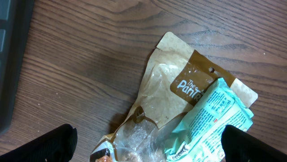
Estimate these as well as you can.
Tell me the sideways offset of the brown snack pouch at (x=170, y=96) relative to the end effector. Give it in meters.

0.035 meters right

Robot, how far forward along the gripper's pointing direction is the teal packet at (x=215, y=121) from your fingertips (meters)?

About 0.063 meters

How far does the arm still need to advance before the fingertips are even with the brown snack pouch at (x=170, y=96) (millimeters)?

About 88 millimeters

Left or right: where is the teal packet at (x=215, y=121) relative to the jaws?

Right

